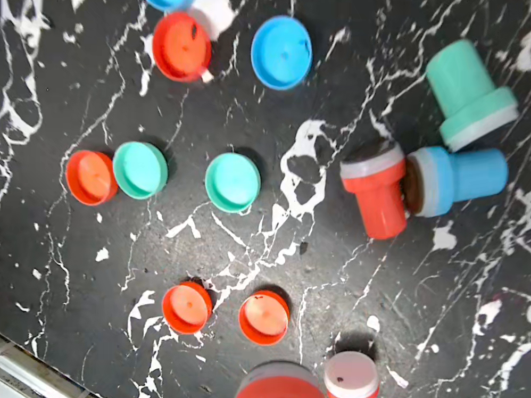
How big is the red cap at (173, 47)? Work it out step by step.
Actual span ≈ 2.7 cm
Edge pixels: (152, 47), (210, 47)
Apparent span = 210 - 152 = 58 px
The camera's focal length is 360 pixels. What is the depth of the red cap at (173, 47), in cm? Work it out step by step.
Depth = focal length * actual span / apparent span = 360 * 2.7 / 58 = 16.8 cm
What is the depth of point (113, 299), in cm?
20.9
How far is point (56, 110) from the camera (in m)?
0.189
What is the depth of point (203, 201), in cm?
18.4
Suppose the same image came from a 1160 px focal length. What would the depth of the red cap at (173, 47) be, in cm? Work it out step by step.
Depth = focal length * actual span / apparent span = 1160 * 2.7 / 58 = 54.0 cm
